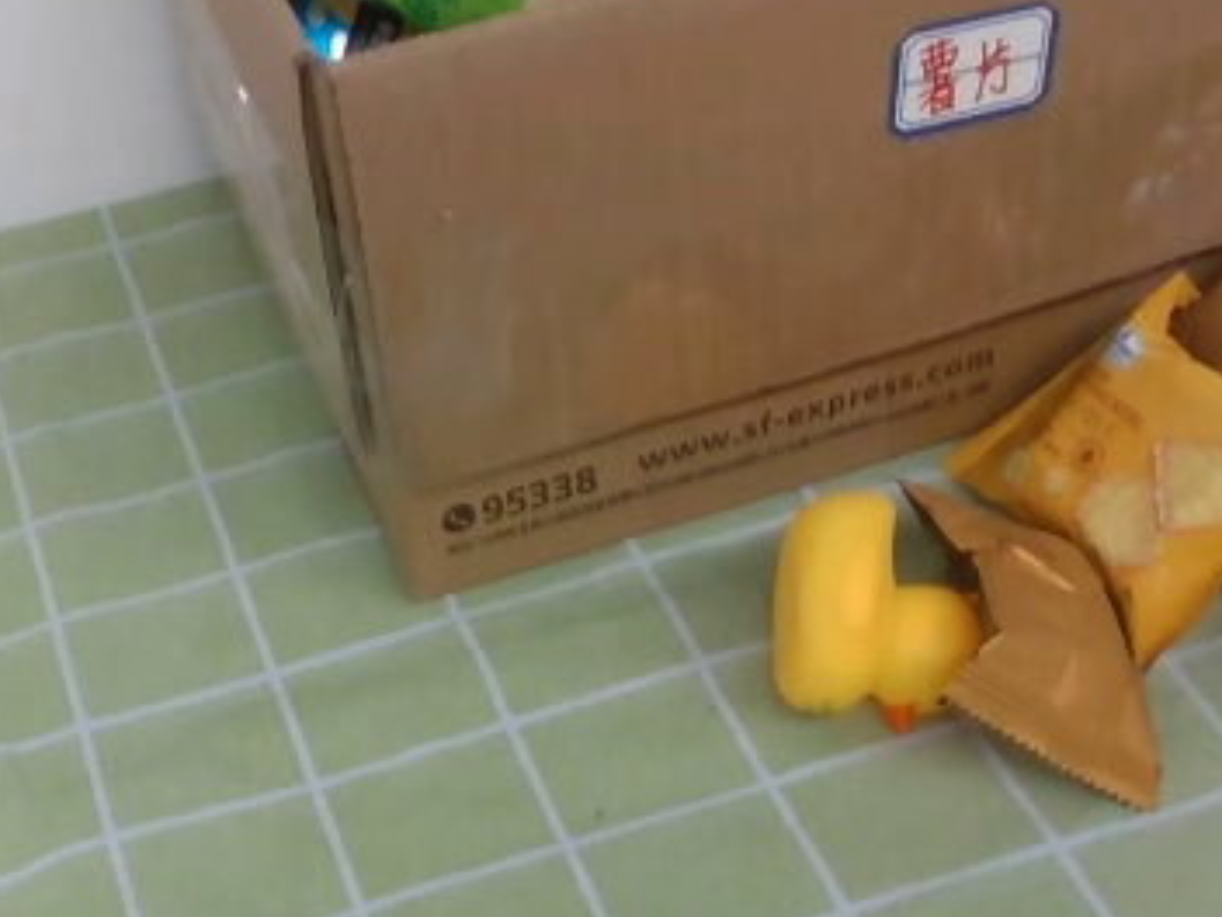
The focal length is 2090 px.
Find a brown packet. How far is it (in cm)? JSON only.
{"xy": [1053, 679], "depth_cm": 45.4}
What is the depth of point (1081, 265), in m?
0.52
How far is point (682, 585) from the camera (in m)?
0.52
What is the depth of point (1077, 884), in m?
0.45
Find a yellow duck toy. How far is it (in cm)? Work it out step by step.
Location: (859, 637)
Edges: (880, 494), (880, 703)
Apparent span = 703 - 494 = 209 px
Physical span ≈ 4.9 cm
Depth = focal length * physical span / apparent span = 2090 * 4.9 / 209 = 49.0 cm
